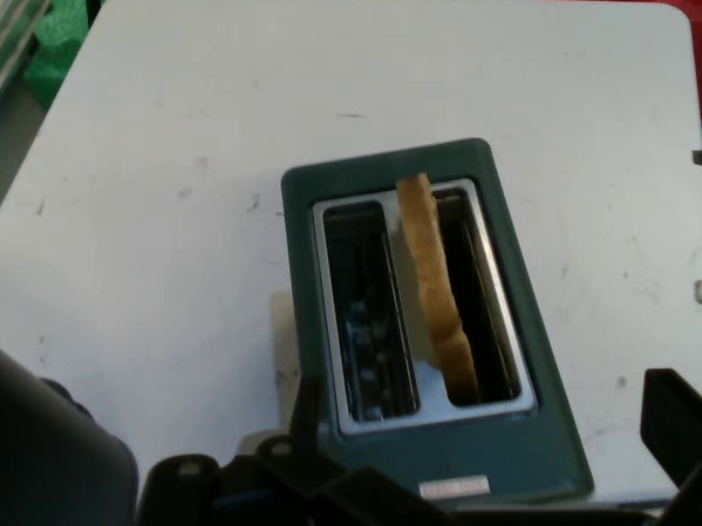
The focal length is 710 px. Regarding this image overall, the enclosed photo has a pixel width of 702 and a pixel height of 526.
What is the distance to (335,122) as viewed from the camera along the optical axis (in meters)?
0.66

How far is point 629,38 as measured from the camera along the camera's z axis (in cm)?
68.3

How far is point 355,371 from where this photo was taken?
1.426ft

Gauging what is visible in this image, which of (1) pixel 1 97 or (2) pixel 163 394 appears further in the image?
(1) pixel 1 97

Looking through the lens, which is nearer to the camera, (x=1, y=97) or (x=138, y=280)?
(x=138, y=280)

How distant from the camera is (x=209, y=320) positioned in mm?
561

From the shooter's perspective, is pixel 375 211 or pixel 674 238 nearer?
pixel 375 211

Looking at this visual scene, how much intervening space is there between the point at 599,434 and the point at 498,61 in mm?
369

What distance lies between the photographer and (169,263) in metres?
0.59

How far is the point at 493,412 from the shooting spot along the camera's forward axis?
0.33 m

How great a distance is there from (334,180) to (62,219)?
32.5 cm

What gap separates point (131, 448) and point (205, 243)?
178 mm

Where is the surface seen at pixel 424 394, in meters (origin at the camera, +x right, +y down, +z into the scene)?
(0.036, 0.064, 0.342)

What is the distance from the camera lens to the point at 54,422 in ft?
1.27

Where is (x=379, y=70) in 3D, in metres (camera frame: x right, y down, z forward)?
(0.027, -0.188, 0.694)

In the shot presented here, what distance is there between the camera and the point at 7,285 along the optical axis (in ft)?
1.96

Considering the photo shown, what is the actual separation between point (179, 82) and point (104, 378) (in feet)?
1.04

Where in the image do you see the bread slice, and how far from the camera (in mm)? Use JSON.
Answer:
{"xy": [437, 298], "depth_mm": 318}
